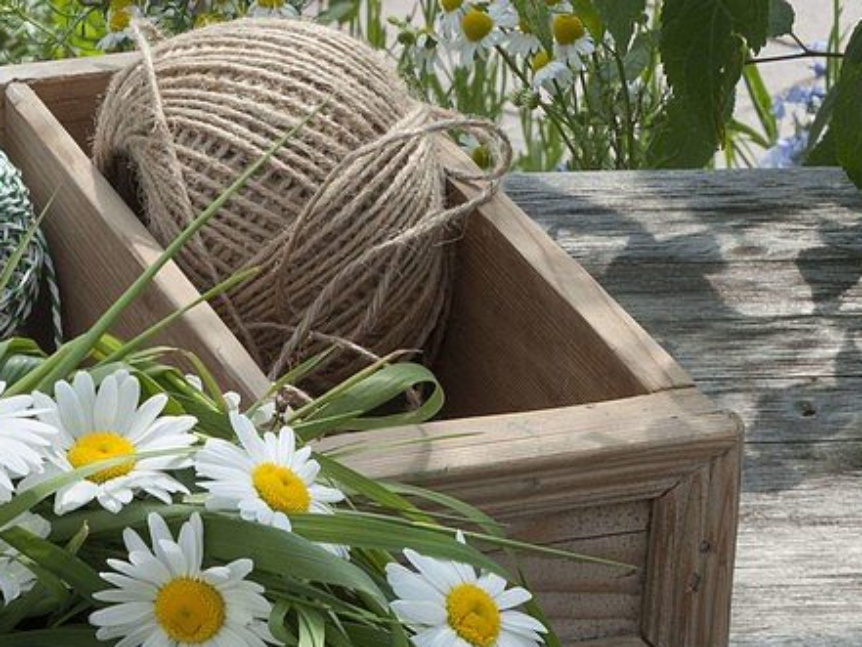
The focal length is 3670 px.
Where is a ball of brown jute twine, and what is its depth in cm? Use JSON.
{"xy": [305, 192], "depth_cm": 118.6}
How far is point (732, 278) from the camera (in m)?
1.38
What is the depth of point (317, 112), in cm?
117.6
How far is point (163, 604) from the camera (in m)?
1.00
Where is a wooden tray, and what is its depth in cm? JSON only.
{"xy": [497, 427], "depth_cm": 109.7}
